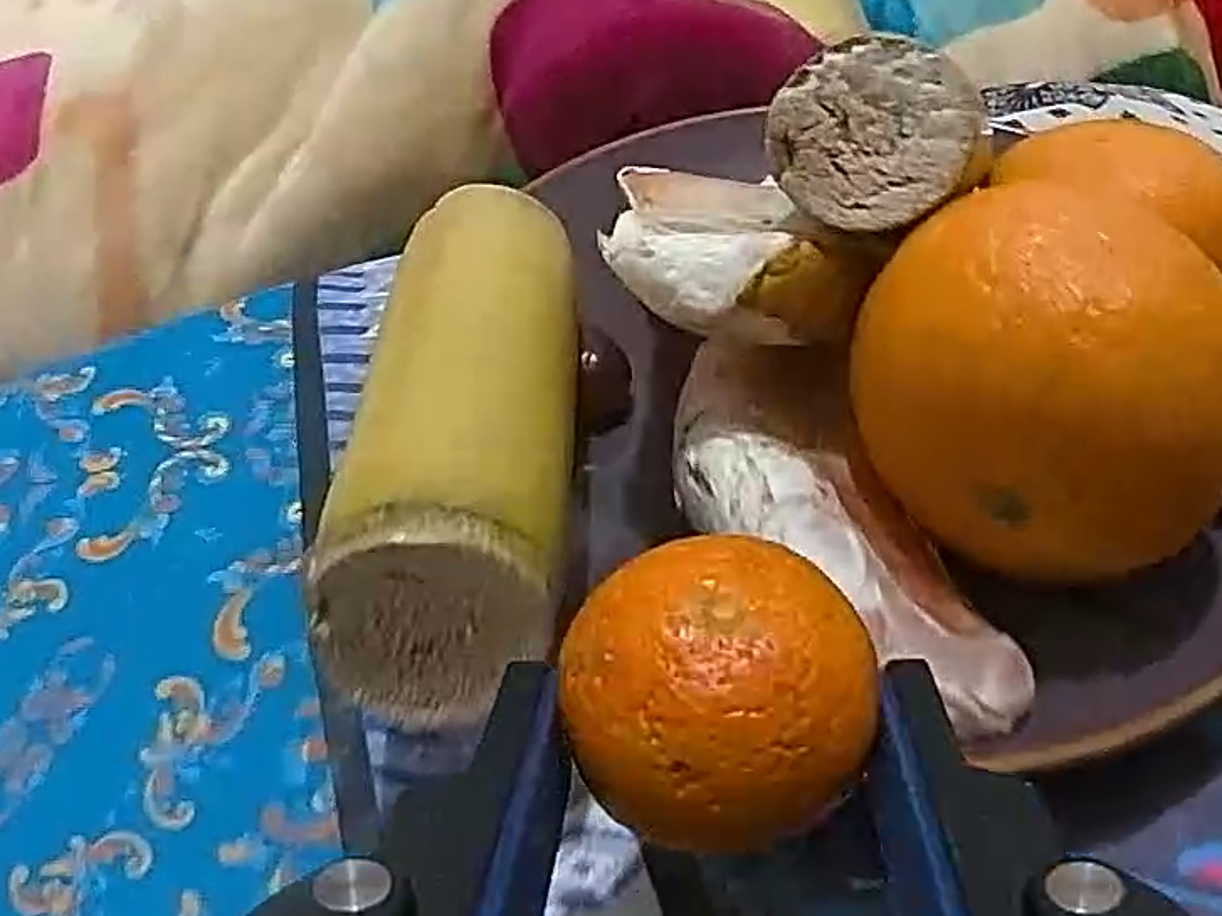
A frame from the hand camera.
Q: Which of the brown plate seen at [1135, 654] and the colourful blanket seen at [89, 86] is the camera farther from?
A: colourful blanket
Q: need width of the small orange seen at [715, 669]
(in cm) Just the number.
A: 3.5
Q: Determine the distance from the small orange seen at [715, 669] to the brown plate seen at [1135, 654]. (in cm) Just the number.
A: 8.6
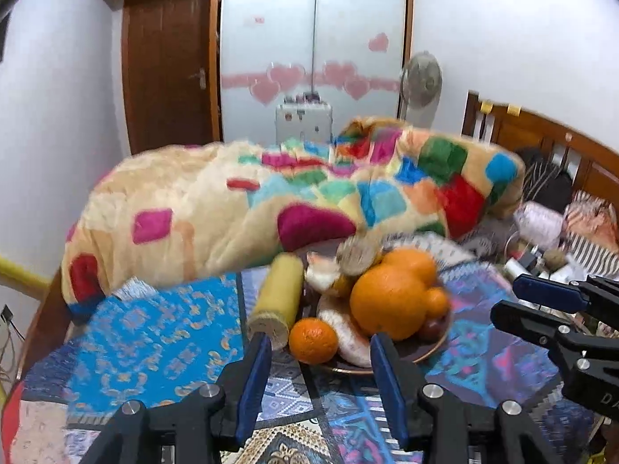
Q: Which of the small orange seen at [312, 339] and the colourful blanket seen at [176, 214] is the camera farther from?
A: colourful blanket
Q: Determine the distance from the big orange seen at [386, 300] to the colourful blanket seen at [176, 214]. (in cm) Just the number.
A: 47.0
